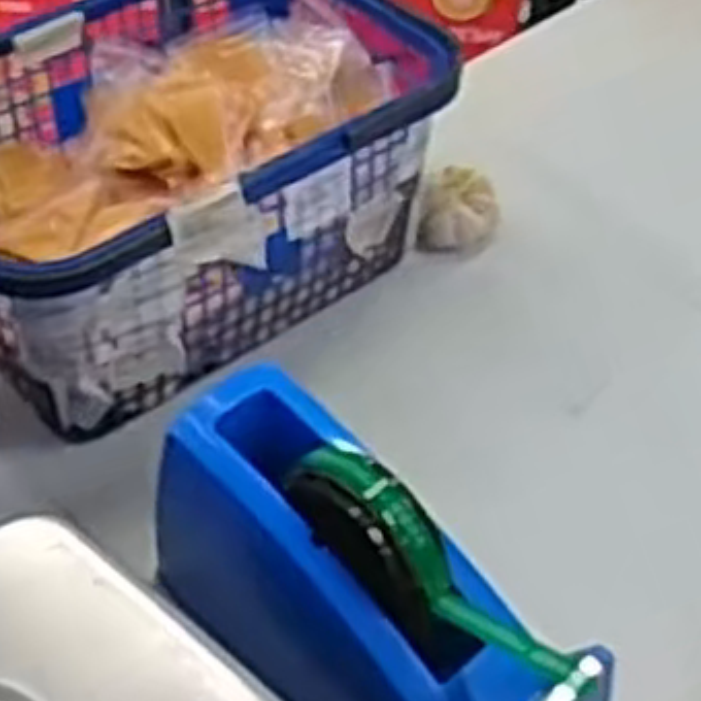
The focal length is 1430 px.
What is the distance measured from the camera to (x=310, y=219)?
2.327 feet

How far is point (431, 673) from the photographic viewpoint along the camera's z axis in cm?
56.3

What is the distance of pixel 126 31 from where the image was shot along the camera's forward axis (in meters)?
0.792

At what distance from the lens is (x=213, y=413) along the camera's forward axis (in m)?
0.630

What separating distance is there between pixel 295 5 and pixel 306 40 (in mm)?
30

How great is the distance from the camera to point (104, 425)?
70.8cm

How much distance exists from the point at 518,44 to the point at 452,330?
326 mm

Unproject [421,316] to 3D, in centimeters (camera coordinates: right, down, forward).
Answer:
(3.9, -1.9, 79.0)

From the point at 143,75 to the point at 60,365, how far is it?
0.634ft

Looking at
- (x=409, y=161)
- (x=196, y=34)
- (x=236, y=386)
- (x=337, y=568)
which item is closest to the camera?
(x=337, y=568)

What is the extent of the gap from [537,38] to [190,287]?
17.67 inches

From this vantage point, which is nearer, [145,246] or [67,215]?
[145,246]

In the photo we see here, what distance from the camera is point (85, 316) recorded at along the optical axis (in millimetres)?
646

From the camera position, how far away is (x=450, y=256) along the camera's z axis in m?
0.814

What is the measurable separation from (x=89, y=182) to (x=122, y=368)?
0.127m

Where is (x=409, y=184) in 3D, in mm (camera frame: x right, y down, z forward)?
(31, -88, 754)

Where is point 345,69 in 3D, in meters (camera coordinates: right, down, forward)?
(-0.003, -0.156, 0.783)

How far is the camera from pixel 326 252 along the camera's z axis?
0.739m

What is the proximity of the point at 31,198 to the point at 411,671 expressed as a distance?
1.127ft

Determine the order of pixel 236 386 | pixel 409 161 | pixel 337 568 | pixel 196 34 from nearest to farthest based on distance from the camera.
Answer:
pixel 337 568 → pixel 236 386 → pixel 409 161 → pixel 196 34

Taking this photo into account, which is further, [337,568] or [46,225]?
[46,225]

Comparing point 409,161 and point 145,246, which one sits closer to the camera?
point 145,246

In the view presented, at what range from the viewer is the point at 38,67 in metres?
0.751
